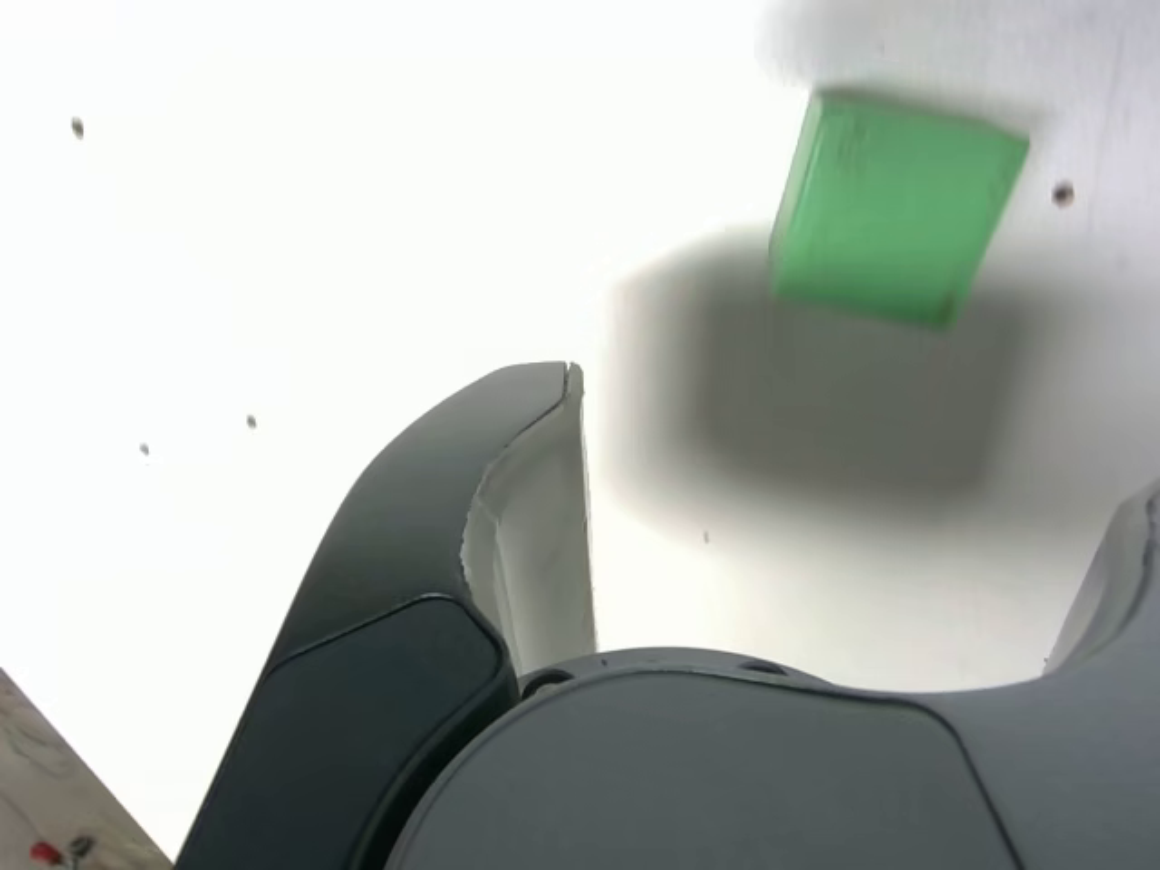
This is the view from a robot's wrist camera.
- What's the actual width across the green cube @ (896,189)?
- About 4 centimetres
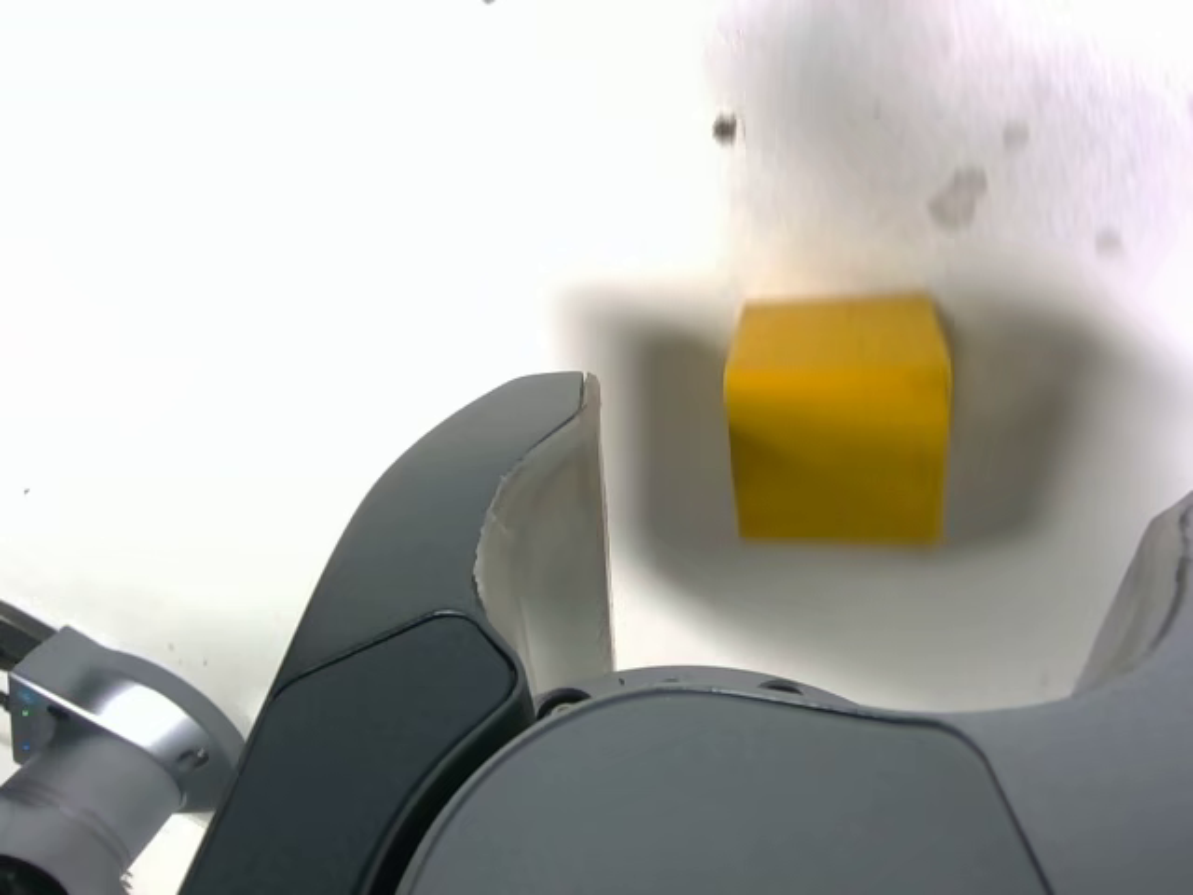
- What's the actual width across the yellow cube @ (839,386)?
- About 4 centimetres
